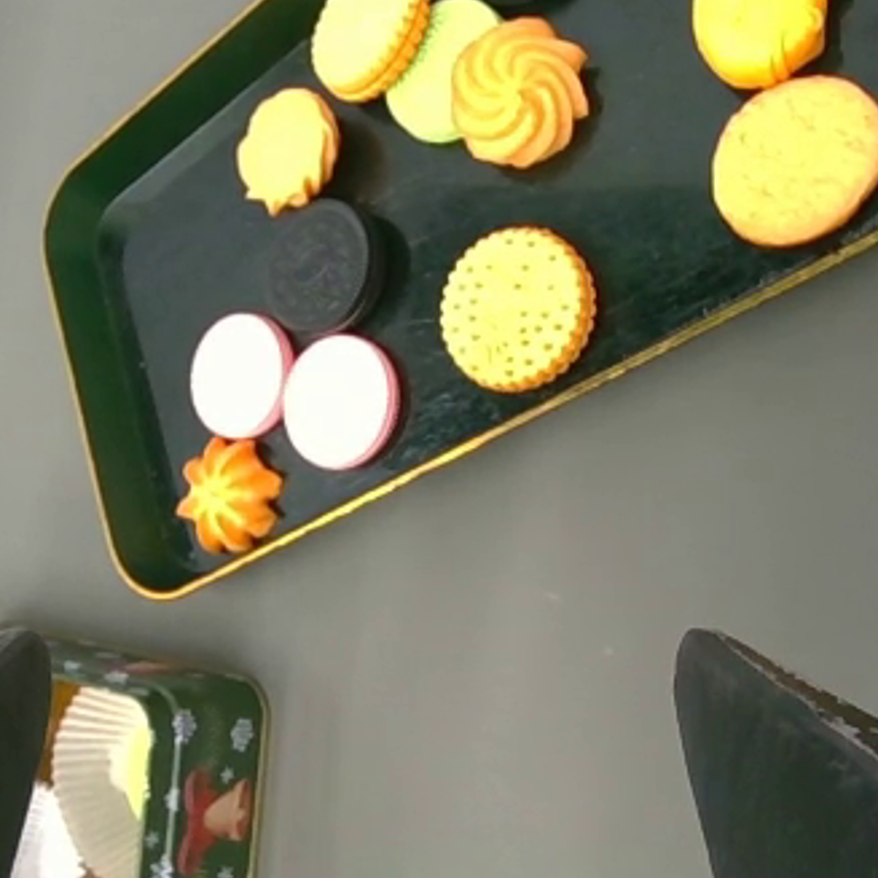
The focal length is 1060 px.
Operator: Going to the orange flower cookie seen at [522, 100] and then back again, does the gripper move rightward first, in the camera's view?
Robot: yes
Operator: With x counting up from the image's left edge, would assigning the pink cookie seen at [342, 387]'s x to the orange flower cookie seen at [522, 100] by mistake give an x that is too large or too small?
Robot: too small
